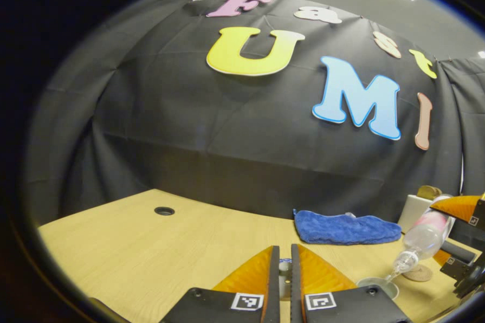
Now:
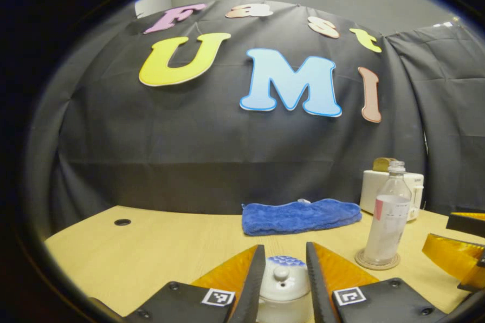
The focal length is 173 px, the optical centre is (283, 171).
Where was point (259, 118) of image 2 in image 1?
[328, 129]
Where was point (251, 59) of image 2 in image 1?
[324, 66]
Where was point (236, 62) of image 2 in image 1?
[309, 66]
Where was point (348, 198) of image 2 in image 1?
[388, 218]
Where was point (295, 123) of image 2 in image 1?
[359, 140]
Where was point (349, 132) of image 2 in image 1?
[402, 156]
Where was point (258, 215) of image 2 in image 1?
[314, 224]
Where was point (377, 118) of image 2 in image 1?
[426, 146]
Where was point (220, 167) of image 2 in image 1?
[282, 170]
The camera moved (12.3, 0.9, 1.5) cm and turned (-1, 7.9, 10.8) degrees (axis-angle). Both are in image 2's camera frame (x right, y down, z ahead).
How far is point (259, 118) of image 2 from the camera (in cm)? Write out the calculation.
Same point in image 1: (328, 129)
Lens distortion: too large to triangulate
Depth by eye ≈ 56.0 cm
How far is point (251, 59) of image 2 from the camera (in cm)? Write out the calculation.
Same point in image 1: (324, 66)
Lens distortion: too large to triangulate
Depth by eye ≈ 54.5 cm
